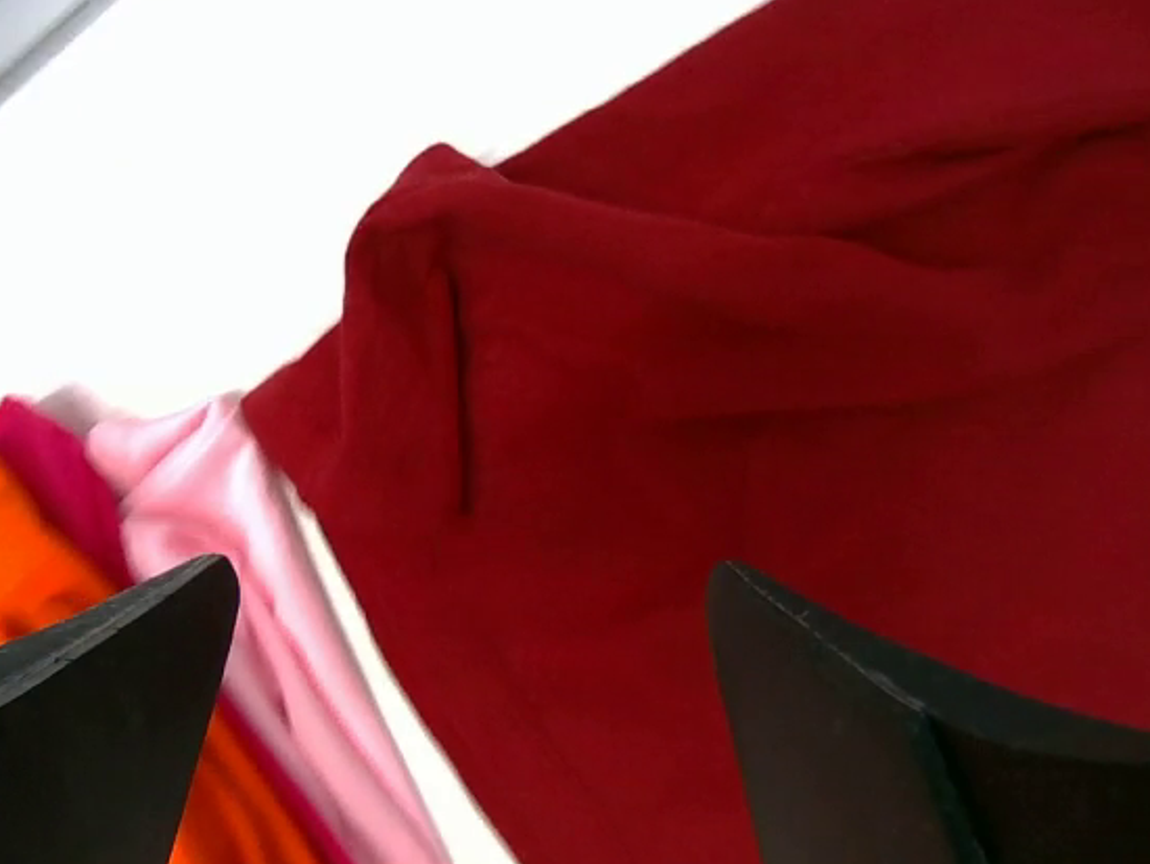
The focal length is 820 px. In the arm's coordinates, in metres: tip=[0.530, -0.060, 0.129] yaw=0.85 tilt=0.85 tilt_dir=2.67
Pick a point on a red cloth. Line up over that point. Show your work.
Red cloth: pixel (816, 312)
Spot straight below the gripper: (567, 521)
Offset right in the image: about 0.065 m
Offset up in the image: about 0.057 m
Image right, in the arm's axes = (cos(yaw), sin(yaw)) = (cos(0.85), sin(0.85)) = (0.660, 0.751)
Image up, in the arm's axes = (-sin(yaw), cos(yaw)) = (-0.751, 0.660)
Move = offset right * image right + offset up * image up = 0.065 * (0.660, 0.751) + 0.057 * (-0.751, 0.660) = (0.000, 0.086) m
New position = tip + move = (0.530, -0.060) + (0.000, 0.086) = (0.530, 0.026) m
Length of the move = sqrt(0.000^2 + 0.086^2) = 0.086 m
Lined up to begin with (within 0.02 m)? 0.086 >= 0.02, so no
